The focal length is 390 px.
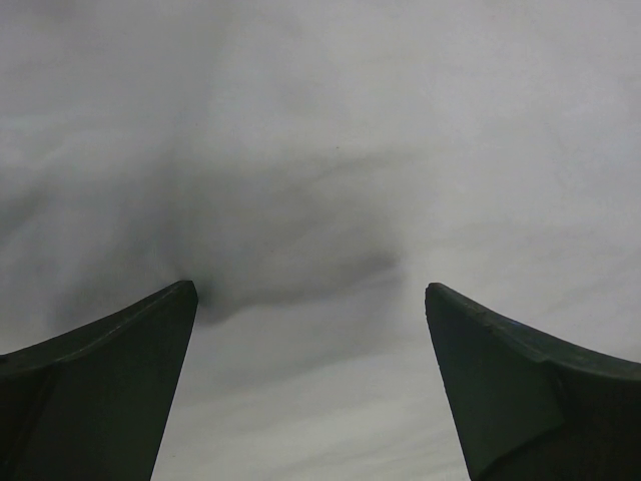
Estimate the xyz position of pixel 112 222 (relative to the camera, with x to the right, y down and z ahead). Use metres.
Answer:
(-0.066, -0.007, 0.129)

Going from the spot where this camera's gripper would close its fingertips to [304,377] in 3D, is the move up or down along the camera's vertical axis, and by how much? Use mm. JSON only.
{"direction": "down", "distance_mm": 46}

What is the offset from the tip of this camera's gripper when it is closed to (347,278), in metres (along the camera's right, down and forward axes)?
(0.016, -0.004, 0.014)

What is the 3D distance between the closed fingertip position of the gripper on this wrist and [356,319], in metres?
0.038

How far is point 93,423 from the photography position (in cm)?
8.2

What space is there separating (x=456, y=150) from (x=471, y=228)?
37mm

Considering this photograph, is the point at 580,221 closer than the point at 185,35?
No

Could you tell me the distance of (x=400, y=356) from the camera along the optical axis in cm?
19.6

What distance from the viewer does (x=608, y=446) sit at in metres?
0.060

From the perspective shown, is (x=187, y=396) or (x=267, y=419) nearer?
(x=187, y=396)

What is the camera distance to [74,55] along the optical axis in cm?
10.4

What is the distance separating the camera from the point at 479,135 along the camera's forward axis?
0.146 m

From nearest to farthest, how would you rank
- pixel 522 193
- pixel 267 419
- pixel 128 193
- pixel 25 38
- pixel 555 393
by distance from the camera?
pixel 555 393 < pixel 25 38 < pixel 128 193 < pixel 522 193 < pixel 267 419

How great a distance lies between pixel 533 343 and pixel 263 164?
93 millimetres

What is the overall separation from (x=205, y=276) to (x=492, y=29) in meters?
0.130

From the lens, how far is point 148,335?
0.109 meters

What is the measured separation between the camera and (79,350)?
0.081 metres

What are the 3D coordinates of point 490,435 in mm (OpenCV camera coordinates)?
(44, 47, 96)

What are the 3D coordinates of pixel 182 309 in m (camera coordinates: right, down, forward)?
(-0.045, 0.023, 0.137)

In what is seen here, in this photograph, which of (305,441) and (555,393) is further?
(305,441)

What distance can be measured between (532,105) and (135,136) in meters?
0.139

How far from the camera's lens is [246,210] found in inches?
5.43

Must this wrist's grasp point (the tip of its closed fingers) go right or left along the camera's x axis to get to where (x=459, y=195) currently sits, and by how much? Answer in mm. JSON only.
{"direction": "right", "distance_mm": 60}

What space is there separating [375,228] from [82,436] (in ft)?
0.373

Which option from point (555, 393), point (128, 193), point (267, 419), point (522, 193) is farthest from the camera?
point (267, 419)

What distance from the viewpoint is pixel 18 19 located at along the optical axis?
0.098m

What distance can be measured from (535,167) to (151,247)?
152 mm
